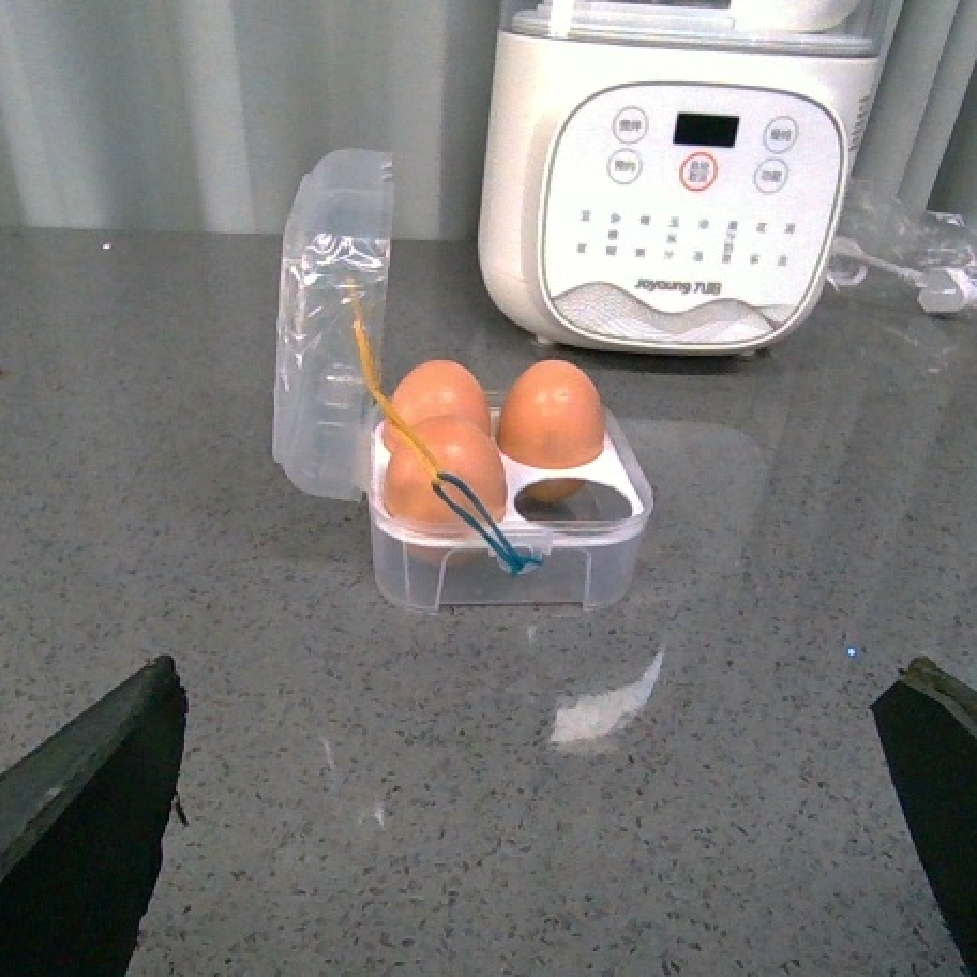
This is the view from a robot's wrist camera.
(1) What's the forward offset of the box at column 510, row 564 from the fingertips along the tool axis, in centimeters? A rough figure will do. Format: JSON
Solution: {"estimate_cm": 15}
